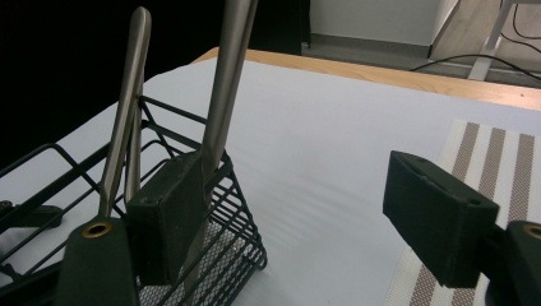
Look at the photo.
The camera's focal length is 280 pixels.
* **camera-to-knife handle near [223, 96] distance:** 0.11 m
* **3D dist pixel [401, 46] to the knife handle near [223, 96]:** 1.82 m
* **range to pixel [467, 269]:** 0.07 m
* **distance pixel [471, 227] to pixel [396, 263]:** 0.17 m
